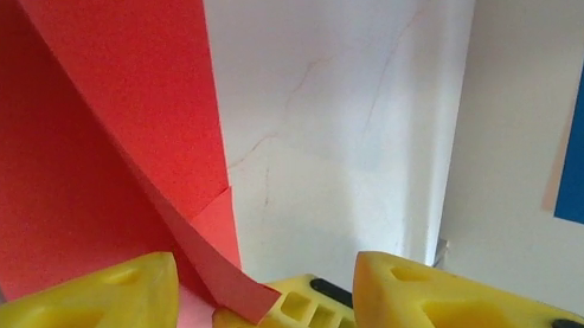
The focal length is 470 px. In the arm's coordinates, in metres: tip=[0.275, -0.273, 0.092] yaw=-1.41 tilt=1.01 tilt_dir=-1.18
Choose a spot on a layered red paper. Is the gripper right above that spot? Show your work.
Layered red paper: pixel (63, 97)
Spot straight below the gripper: (48, 191)
Offset right in the image ≈ 0.007 m
Offset up in the image ≈ 0.026 m
Image right, in the arm's axes = (cos(yaw), sin(yaw)) = (cos(-1.41), sin(-1.41)) = (0.160, -0.987)
Image up, in the arm's axes = (-sin(yaw), cos(yaw)) = (0.987, 0.160)
Move = offset right × image right + offset up × image up = 0.007 × (0.160, -0.987) + 0.026 × (0.987, 0.160) = (0.027, -0.003) m
New position = tip + move = (0.275, -0.273) + (0.027, -0.003) = (0.302, -0.276) m
Distance to move = √(0.027² + (-0.003)²) = 0.027 m
Lined up (within 0.02 m)? 0.027 ≥ 0.02, so no
